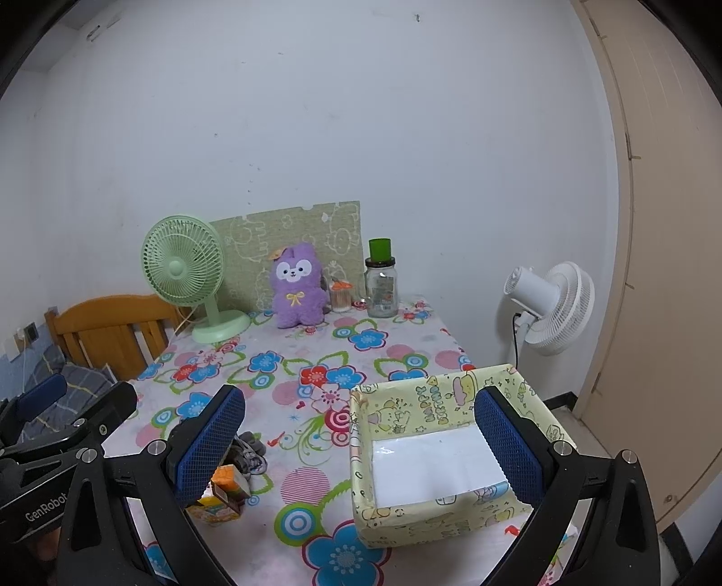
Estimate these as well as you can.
Q: After a horizontal flip of the picture, would the purple toy sit further to the right or left than the green fan @ column 184, row 263?
A: left
Q: Using column numbers that increase to the right, is the column of the green fan @ column 184, row 263 the bigger number compared with the purple toy?
A: no
